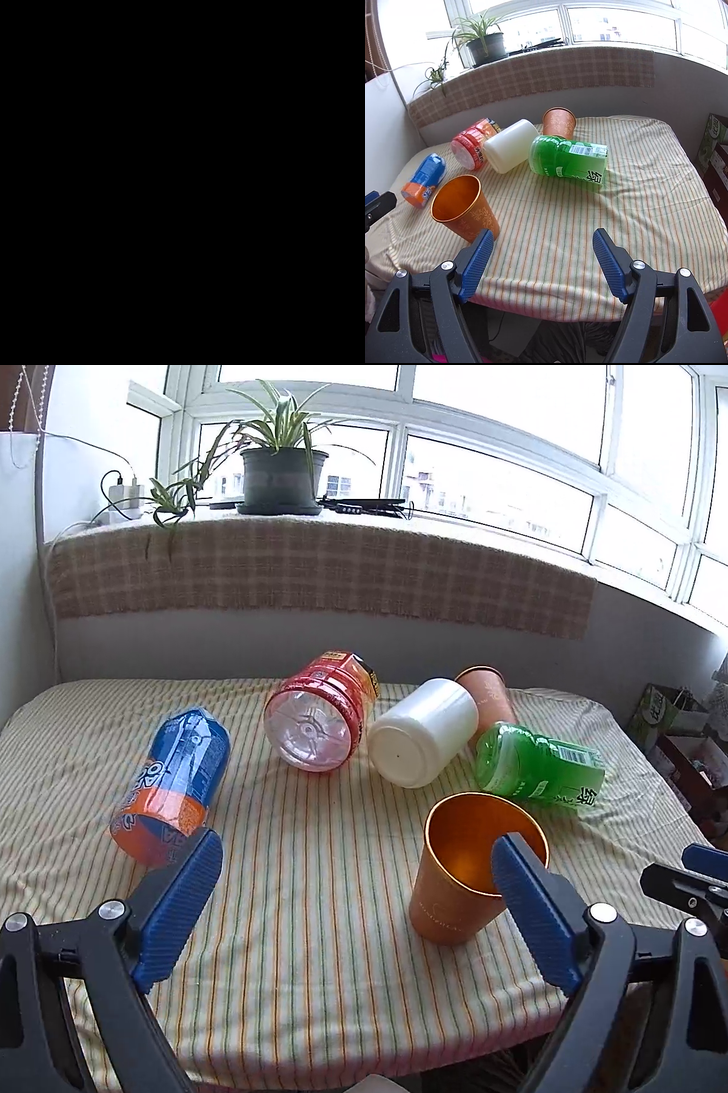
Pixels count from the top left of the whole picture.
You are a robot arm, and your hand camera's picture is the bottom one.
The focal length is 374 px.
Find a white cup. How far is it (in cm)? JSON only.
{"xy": [424, 732], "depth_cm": 28.9}
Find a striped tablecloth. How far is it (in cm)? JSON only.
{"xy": [315, 895], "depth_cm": 23.3}
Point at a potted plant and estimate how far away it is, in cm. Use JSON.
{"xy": [282, 465], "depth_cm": 45.8}
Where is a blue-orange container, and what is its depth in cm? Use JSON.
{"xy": [173, 783], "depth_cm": 22.5}
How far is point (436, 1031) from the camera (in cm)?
15.9
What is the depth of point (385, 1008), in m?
0.17
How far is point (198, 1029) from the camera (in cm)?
14.3
